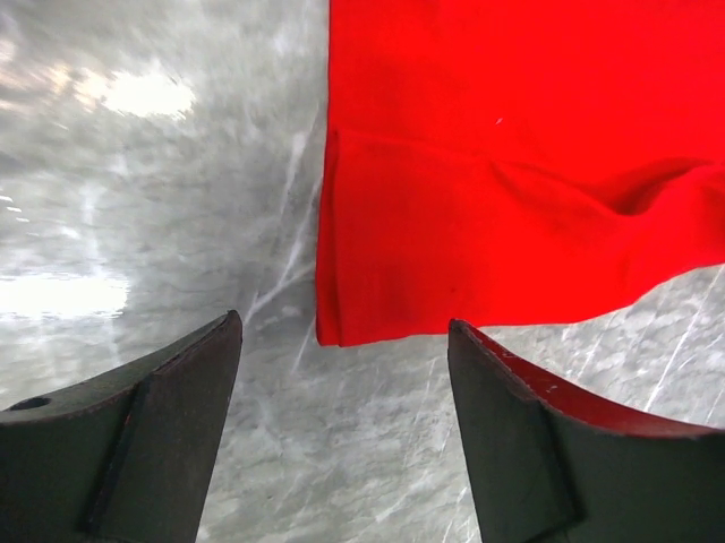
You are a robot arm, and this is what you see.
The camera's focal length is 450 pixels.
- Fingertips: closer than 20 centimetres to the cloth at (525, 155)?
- yep
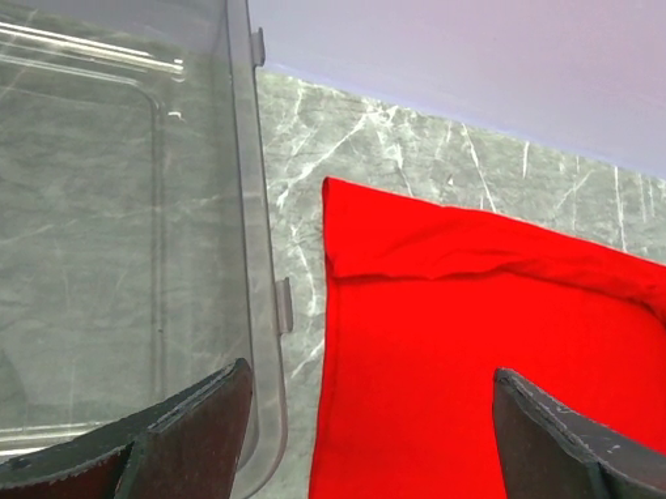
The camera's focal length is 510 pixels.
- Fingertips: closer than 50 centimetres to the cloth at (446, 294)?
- yep
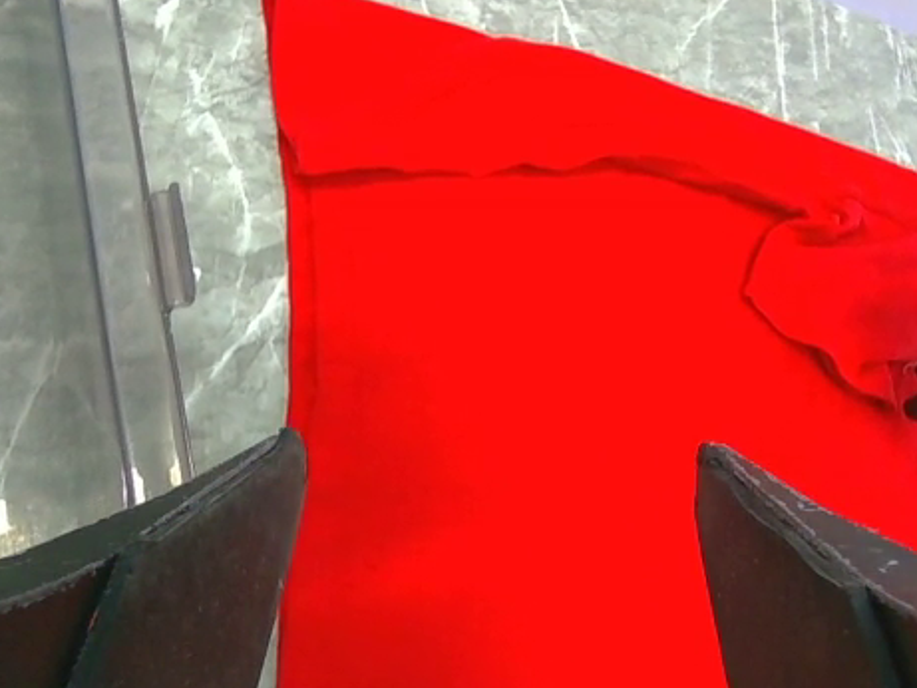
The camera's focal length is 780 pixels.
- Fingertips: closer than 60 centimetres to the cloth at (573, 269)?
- yep
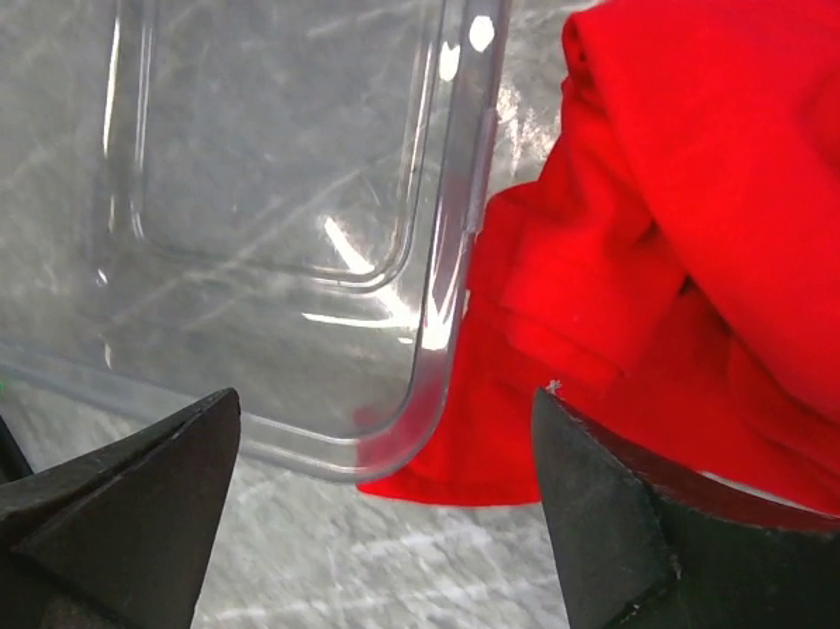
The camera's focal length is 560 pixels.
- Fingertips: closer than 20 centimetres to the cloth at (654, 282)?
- yep
